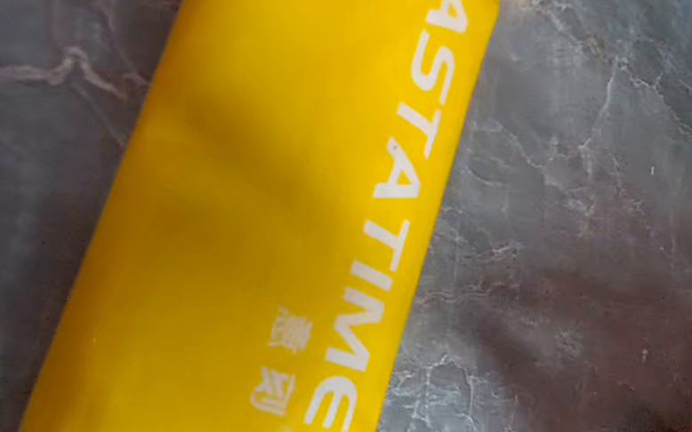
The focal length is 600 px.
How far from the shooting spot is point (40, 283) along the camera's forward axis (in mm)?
134

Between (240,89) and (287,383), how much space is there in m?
0.064

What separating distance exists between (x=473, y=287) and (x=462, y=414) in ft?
0.138

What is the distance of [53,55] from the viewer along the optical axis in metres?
0.136

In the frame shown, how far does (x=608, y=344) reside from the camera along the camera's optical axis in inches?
9.98

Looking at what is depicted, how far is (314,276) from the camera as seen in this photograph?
0.144 m

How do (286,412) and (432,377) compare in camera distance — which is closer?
(286,412)

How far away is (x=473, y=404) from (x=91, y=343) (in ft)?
0.441

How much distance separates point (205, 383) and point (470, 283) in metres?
0.106

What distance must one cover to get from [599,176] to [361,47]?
14.2 cm

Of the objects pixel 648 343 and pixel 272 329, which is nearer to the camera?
pixel 272 329

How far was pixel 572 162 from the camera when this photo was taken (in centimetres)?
23.6

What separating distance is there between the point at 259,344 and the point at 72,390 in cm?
3.9

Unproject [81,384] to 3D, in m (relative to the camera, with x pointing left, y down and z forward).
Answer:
(0.053, 0.032, 0.122)

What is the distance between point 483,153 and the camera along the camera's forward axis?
0.684ft

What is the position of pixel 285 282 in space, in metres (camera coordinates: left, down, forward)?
(0.014, 0.015, 0.141)

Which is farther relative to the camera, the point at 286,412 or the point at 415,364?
the point at 415,364

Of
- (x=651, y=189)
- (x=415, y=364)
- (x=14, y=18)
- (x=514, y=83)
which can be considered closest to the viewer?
(x=14, y=18)

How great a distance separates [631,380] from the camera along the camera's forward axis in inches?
10.42

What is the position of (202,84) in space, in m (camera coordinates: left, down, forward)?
(0.031, -0.026, 0.134)

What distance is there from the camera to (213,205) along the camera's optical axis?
0.440 feet

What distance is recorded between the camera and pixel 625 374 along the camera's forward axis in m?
0.261

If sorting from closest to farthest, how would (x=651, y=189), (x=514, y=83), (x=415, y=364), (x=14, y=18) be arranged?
(x=14, y=18), (x=415, y=364), (x=514, y=83), (x=651, y=189)
